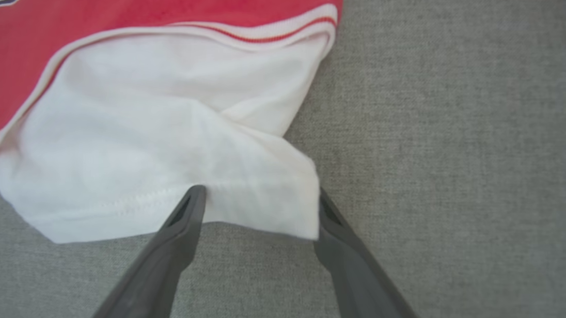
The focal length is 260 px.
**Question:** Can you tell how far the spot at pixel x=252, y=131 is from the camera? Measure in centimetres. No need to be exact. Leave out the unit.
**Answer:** 9

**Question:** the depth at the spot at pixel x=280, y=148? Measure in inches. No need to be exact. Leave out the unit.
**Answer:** 4

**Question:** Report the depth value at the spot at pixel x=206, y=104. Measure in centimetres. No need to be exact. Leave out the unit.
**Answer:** 10

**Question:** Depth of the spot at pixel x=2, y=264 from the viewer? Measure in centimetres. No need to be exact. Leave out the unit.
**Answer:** 11

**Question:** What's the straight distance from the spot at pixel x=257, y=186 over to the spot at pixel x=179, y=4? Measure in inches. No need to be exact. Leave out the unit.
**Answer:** 3

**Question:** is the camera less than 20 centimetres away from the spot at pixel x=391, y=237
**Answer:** yes

